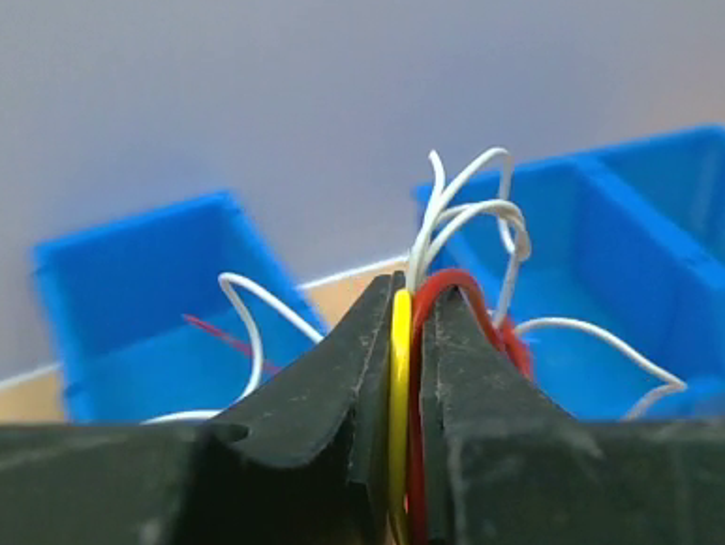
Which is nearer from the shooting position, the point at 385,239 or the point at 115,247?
the point at 115,247

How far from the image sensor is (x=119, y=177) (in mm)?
575

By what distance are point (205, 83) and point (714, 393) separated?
423mm

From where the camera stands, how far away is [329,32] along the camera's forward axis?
57.6 centimetres

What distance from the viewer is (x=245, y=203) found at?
631 mm

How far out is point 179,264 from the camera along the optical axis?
24.30 inches

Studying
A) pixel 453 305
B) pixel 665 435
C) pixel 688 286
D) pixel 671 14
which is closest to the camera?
pixel 665 435

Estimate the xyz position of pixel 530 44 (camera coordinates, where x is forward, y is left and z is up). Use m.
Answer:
(0.657, -0.156, 0.212)

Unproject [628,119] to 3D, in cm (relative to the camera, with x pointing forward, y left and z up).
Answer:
(76.0, -28.7, 16.5)

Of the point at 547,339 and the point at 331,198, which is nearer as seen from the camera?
the point at 547,339

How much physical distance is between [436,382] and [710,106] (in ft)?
2.774

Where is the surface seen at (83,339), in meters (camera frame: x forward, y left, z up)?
(0.613, 0.219, -0.051)

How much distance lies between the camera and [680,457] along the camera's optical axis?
3.3 cm

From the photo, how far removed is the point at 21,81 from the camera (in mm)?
509

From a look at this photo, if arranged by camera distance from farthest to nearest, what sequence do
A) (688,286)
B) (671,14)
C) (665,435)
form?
(671,14) > (688,286) > (665,435)

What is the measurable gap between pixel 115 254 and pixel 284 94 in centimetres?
18.0

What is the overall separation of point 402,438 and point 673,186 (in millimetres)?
646

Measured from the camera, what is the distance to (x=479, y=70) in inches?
25.58

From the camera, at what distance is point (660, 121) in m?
0.783

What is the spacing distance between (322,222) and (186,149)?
0.142 meters

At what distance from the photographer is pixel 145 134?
0.564 m

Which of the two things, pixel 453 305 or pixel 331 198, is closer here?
pixel 453 305

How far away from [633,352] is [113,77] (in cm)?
43.2
